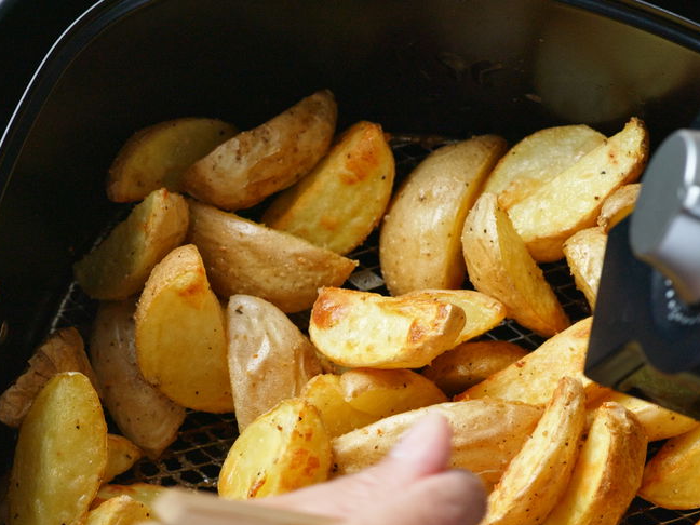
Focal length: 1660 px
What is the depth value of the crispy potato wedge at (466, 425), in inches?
That's 21.2 in.
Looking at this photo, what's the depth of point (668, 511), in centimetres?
Approximately 56.6 cm.
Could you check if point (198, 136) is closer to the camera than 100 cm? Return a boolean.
true
